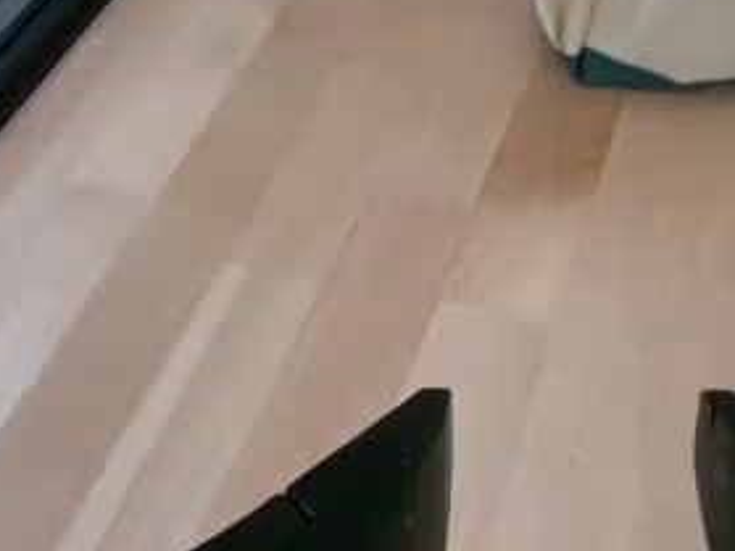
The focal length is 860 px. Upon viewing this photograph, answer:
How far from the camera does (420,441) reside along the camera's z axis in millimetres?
87

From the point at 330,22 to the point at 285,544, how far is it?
414 mm

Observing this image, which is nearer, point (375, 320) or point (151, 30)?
point (375, 320)

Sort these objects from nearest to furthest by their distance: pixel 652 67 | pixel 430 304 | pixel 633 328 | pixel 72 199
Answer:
pixel 633 328, pixel 430 304, pixel 652 67, pixel 72 199

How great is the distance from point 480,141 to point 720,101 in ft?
0.368

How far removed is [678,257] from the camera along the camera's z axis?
0.330 m

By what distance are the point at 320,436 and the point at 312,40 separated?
0.220 m

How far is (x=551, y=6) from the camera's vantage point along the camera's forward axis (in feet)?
1.198

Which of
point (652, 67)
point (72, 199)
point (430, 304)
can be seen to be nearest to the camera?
point (430, 304)

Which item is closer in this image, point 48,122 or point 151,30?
point 48,122

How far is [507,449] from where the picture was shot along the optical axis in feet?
0.976

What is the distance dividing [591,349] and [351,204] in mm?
124

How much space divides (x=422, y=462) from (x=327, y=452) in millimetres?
234

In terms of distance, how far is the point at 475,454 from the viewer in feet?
0.982

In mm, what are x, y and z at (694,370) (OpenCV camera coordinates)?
(120, 35, 300)

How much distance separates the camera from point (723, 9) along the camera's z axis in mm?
324

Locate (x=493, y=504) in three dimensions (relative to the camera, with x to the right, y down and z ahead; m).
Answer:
(0.044, 0.078, 0.287)

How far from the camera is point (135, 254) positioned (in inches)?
15.01

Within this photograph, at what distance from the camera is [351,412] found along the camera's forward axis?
0.318 meters

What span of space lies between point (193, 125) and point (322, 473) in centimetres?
36.2

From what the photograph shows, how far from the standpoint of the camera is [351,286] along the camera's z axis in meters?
0.351

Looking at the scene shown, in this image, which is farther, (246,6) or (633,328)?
(246,6)

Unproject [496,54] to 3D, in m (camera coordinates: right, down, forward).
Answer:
(0.064, -0.109, 0.415)
